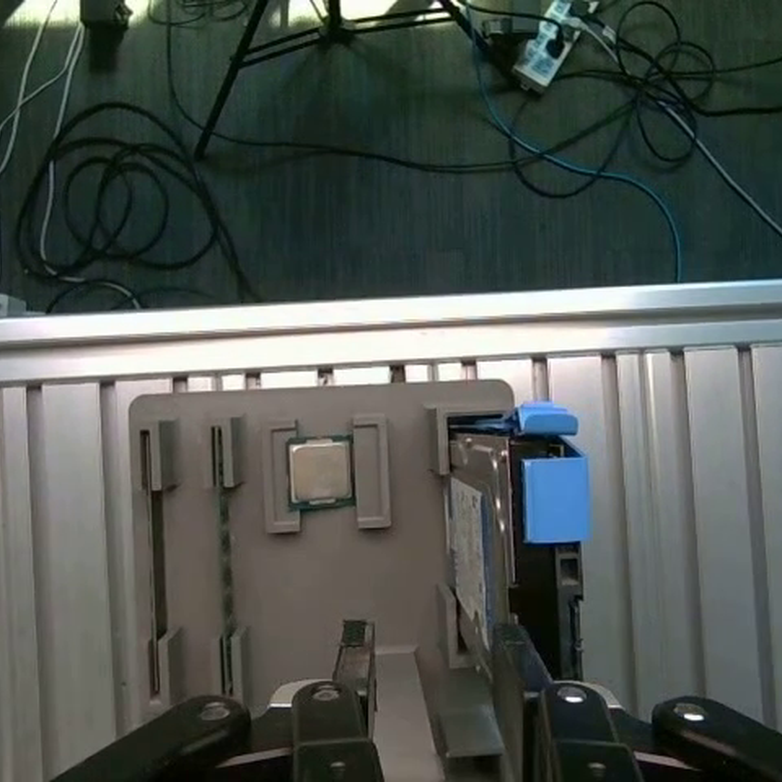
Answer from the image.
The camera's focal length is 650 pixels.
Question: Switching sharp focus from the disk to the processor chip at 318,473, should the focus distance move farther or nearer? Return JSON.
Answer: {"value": "farther"}

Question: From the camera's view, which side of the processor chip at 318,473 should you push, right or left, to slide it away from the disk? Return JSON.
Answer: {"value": "right"}

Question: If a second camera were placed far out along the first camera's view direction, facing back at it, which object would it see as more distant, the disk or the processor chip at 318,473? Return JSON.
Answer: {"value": "the disk"}

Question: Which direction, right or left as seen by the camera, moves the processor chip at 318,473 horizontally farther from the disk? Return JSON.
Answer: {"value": "left"}

